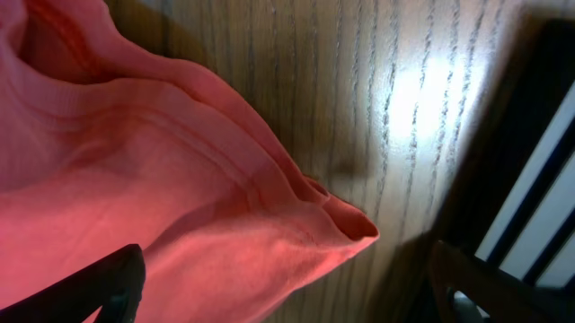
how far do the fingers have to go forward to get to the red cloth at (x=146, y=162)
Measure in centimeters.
3.3 cm
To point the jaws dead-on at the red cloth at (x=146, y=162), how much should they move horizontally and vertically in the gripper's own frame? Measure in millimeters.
55 mm left, 22 mm up
